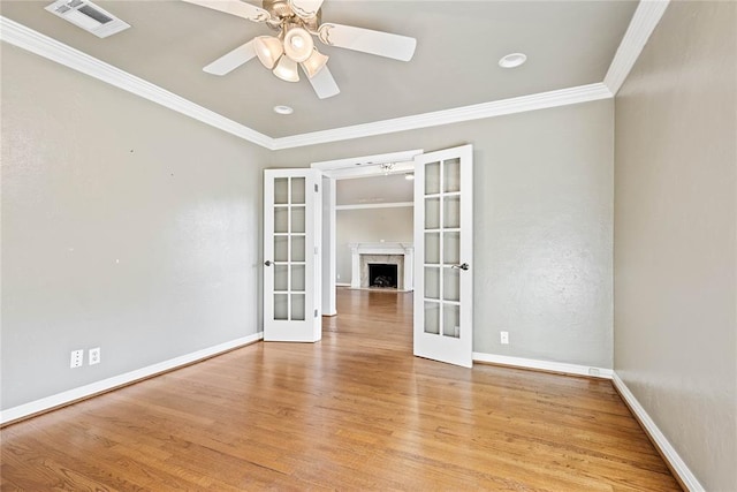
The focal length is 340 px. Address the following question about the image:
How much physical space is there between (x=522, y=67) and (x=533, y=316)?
2132 mm

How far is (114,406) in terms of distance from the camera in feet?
8.02

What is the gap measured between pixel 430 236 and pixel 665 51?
221 cm

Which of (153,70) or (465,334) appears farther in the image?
(465,334)

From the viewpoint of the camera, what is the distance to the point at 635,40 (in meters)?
2.22

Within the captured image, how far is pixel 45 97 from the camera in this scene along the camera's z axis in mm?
2350

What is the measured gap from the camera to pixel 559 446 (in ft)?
6.41

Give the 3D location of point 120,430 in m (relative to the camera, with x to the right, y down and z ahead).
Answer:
(-1.54, 1.15, 2.12)

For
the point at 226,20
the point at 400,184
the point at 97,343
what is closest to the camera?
the point at 226,20

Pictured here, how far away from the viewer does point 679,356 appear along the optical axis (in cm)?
167

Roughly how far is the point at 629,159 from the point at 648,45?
2.45ft

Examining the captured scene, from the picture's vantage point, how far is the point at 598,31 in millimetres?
2211

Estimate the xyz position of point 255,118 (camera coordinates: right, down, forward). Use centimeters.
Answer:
(-122, -138, 368)

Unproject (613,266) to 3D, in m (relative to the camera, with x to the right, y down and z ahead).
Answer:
(2.07, 0.18, 2.89)

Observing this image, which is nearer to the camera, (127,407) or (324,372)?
(127,407)

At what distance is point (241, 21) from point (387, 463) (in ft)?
8.84

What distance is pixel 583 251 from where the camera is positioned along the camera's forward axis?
9.86ft

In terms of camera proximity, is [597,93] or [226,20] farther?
[597,93]

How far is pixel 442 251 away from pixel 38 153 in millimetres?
3285

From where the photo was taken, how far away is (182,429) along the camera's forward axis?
2.14 m

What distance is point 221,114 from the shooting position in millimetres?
3586

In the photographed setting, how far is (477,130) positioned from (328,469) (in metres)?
3.12

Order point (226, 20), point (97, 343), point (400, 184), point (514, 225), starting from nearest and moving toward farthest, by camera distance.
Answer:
1. point (226, 20)
2. point (97, 343)
3. point (514, 225)
4. point (400, 184)
